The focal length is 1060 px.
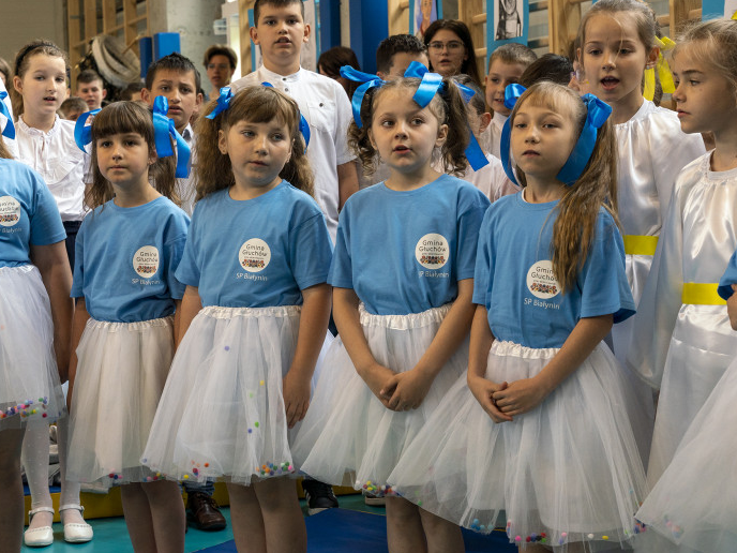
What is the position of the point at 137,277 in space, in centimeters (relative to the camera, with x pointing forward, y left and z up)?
(273, 60, 0)

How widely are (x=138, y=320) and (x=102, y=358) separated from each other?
0.13 m

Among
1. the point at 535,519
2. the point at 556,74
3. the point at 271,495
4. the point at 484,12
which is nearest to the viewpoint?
the point at 535,519

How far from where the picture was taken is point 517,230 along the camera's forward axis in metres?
2.21

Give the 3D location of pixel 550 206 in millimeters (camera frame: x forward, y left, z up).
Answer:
(2206, -373, 144)

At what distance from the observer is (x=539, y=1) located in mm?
5701

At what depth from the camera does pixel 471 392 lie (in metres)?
2.24

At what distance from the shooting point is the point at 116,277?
8.98 ft

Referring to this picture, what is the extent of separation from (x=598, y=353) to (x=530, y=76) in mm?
1271

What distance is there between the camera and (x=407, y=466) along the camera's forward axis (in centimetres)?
221

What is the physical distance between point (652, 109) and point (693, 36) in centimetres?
33

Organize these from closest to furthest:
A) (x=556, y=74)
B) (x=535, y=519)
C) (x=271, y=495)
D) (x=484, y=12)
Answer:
(x=535, y=519), (x=271, y=495), (x=556, y=74), (x=484, y=12)

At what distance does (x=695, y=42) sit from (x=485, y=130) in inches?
57.6

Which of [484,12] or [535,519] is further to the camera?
[484,12]

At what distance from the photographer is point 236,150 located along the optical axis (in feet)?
8.36

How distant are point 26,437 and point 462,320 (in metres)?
1.73

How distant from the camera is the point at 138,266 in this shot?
108 inches

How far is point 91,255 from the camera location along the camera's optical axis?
2790 millimetres

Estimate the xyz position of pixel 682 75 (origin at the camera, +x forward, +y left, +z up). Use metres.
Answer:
(2.21, -0.65, 0.41)

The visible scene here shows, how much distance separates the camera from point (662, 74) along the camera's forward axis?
2688 millimetres

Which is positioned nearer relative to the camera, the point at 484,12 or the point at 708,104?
the point at 708,104

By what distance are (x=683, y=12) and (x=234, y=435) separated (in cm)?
314

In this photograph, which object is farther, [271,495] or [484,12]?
[484,12]
